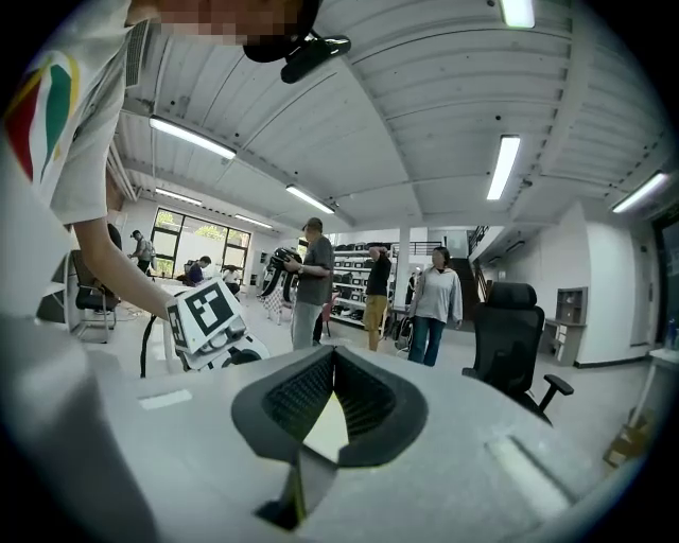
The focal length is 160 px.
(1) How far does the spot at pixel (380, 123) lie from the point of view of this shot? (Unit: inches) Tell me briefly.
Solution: From where the picture was taken, the spot at pixel (380, 123) is about 48.7 inches away.
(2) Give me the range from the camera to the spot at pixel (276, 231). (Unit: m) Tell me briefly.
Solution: The camera sees the spot at pixel (276, 231) at a depth of 5.290 metres.
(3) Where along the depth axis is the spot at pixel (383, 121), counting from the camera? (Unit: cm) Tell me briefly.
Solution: The spot at pixel (383, 121) sits 125.1 centimetres from the camera.
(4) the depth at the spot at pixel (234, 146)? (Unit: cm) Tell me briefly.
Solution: The distance from the camera to the spot at pixel (234, 146) is 180.2 centimetres.
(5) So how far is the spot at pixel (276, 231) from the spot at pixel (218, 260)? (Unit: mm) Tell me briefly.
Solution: distance from the spot at pixel (276, 231) to the spot at pixel (218, 260) is roughly 2292 millimetres
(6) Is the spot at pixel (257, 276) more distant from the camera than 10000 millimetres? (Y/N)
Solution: N
